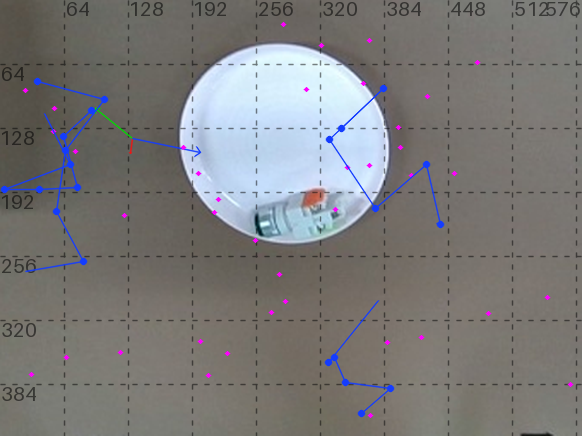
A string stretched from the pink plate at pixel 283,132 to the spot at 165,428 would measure 0.384 meters.
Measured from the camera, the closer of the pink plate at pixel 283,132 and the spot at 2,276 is the pink plate at pixel 283,132.
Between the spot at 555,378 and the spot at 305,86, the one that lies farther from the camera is the spot at 555,378.
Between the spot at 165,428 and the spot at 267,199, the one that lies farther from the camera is the spot at 165,428.
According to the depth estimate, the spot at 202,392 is 0.738 meters from the camera.
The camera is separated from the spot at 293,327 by 0.684 meters.
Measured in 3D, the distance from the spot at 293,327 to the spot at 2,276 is 0.303 meters.
